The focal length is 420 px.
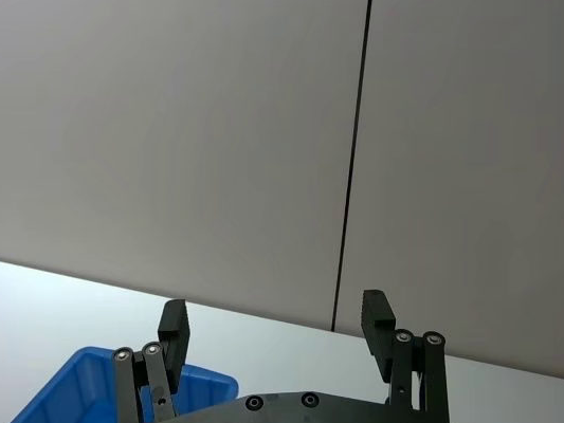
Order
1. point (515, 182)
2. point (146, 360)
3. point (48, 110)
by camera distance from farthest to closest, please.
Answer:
point (48, 110)
point (515, 182)
point (146, 360)

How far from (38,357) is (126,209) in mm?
222

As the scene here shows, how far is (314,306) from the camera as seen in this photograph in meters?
0.578

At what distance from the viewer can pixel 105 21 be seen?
1.636ft

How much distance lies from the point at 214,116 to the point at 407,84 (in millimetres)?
228

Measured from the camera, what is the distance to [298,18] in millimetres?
442

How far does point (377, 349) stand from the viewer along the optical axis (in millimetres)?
159

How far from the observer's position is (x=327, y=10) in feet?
1.415

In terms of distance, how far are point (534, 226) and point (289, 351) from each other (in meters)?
0.321

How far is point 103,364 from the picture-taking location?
0.428 m

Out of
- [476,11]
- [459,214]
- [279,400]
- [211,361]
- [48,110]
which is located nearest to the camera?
[279,400]

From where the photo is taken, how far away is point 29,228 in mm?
667

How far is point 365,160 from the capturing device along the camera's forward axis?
48.2cm

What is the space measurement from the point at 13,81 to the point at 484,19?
59.6 centimetres

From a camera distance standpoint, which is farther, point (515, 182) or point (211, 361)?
point (211, 361)

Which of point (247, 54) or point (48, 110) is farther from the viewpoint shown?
point (48, 110)

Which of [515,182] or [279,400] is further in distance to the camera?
[515,182]

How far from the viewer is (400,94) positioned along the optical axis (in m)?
0.444

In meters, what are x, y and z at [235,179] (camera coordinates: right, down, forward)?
(-0.060, -0.042, 0.536)

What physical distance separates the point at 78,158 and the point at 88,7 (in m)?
0.205

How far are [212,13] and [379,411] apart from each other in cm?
45.9

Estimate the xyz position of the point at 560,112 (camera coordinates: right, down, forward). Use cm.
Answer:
(26.9, -9.6, 41.0)

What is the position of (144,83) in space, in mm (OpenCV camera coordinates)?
(-175, -164, 517)
